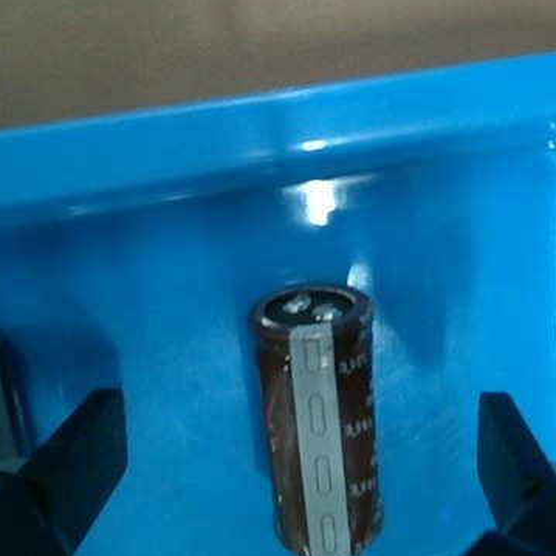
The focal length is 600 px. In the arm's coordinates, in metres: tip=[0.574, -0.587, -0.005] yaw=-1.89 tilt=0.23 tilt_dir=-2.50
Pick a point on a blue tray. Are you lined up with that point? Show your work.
Blue tray: at (525, 208)
Where the gripper would land: (301, 425)
Offset right in the image ≈ 0.064 m
Offset up in the image ≈ 0.057 m
Image right, in the arm's axes = (cos(yaw), sin(yaw)) = (cos(-1.89), sin(-1.89)) = (-0.314, -0.949)
Image up, in the arm's axes = (-sin(yaw), cos(yaw)) = (0.949, -0.314)
Move = offset right × image right + offset up × image up = 0.064 × (-0.314, -0.949) + 0.057 × (0.949, -0.314) = (0.034, -0.079) m
New position = tip + move = (0.574, -0.587) + (0.034, -0.079) = (0.608, -0.666) m
Length of the move = √(0.034² + (-0.079)²) = 0.086 m
Lined up (within 0.02 m)? 0.086 ≥ 0.02, so no
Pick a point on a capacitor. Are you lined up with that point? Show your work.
Capacitor: at (312, 330)
Where the gripper would land: (301, 425)
Offset right in the image ≈ 0.000 m
Offset up in the image ≈ 0.040 m
Image right, in the arm's axes = (cos(yaw), sin(yaw)) = (cos(-1.89), sin(-1.89)) = (-0.314, -0.949)
Image up, in the arm's axes = (-sin(yaw), cos(yaw)) = (0.949, -0.314)
Move = offset right × image right + offset up × image up = 0.000 × (-0.314, -0.949) + 0.040 × (0.949, -0.314) = (0.038, -0.013) m
New position = tip + move = (0.574, -0.587) + (0.038, -0.013) = (0.612, -0.600) m
Length of the move = √(0.038² + (-0.013)²) = 0.040 m
Lined up (within 0.02 m)? 0.040 ≥ 0.02, so no
